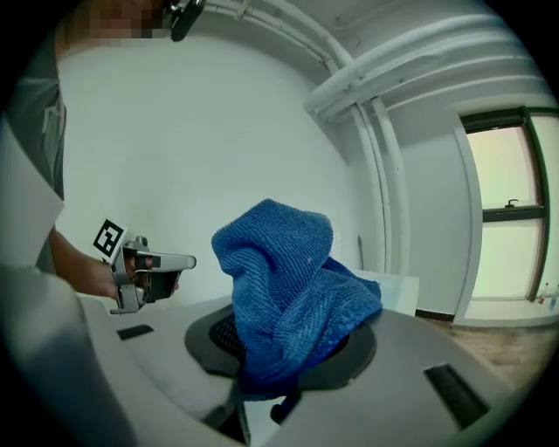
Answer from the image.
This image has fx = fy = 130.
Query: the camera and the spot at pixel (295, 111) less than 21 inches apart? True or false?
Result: False.
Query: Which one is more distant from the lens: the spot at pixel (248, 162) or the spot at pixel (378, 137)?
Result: The spot at pixel (378, 137).
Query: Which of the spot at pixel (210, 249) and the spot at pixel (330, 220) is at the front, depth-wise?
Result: The spot at pixel (210, 249).
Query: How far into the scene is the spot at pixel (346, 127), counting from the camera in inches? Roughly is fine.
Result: 45 inches.
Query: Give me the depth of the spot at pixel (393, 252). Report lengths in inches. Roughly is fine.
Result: 34 inches.
